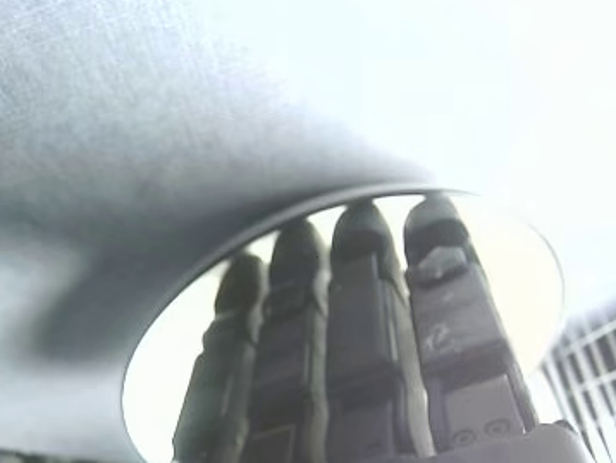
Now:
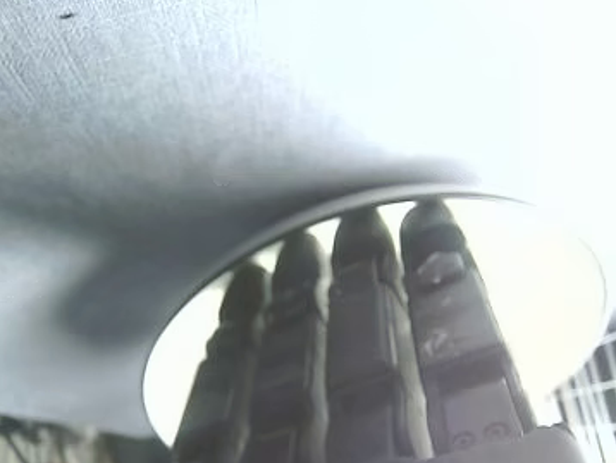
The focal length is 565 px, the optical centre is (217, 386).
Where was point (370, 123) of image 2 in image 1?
[306, 126]
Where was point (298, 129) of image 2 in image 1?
[236, 138]
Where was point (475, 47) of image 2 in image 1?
[389, 42]
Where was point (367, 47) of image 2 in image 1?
[281, 52]
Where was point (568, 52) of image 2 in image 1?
[486, 38]
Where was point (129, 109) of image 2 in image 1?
[66, 131]
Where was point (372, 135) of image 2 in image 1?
[311, 137]
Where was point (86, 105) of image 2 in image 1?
[25, 131]
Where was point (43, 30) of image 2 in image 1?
out of view
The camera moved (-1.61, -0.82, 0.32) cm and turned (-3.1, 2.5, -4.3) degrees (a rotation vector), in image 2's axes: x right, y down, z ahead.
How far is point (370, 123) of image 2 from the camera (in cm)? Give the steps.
Same point in image 1: (306, 126)
Lens distortion: small
Without the rotation = (306, 126) rotated by (3.1, -2.5, 4.3) degrees = (304, 97)
Disparity in x = 304 - 370 = -66 px
Pixels from centre = 304 - 217 = 87 px
Depth = (focal length × move right - pixels from centre × move ahead) / disparity = (565 × (-1.61) - 87 × 0.32) / (-66) = (-909.65 - 27.84) / (-66) = -937.49 / (-66) = 14.2 cm
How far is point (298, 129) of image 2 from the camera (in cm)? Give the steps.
Same point in image 1: (236, 138)
Lens distortion: small
Without the rotation = (236, 138) rotated by (3.1, -2.5, 4.3) degrees = (232, 102)
Disparity in x = 232 - 298 = -66 px
Pixels from centre = 232 - 217 = 15 px
Depth = (focal length × move right - pixels from centre × move ahead) / disparity = (565 × (-1.61) - 15 × 0.32) / (-66) = (-909.65 - 4.8) / (-66) = -914.45 / (-66) = 13.9 cm
